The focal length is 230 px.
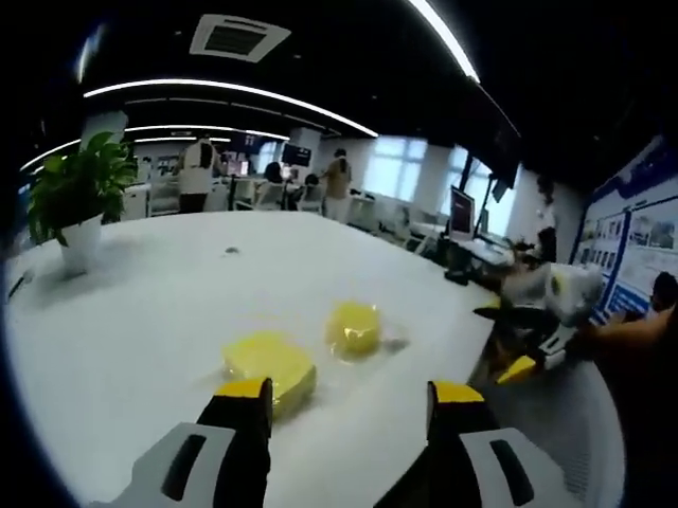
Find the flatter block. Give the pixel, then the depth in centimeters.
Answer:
[270,365], 20.4 centimeters

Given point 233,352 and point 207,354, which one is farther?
point 207,354

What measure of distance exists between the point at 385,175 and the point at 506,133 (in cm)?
460.0

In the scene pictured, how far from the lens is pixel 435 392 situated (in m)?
0.093

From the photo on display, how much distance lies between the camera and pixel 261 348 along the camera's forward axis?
0.220m

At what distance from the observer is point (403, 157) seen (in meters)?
4.658

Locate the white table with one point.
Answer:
(138, 318)

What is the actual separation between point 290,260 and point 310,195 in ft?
9.384

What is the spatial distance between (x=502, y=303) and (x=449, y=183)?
183.86 inches

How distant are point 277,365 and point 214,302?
0.207 m

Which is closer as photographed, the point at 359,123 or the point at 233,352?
the point at 233,352

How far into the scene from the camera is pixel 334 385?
249 millimetres

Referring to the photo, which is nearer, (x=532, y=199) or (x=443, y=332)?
(x=443, y=332)

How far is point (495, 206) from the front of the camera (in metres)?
3.548

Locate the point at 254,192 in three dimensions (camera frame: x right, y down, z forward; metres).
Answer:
(-1.159, -1.022, 2.387)

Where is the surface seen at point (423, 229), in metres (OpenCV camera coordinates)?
(0.749, -0.500, 2.226)

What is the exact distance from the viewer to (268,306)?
1.200 ft

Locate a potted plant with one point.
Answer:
[74,196]

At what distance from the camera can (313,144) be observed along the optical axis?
5631mm

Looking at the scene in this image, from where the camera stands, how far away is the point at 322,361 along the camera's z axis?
11.17 inches
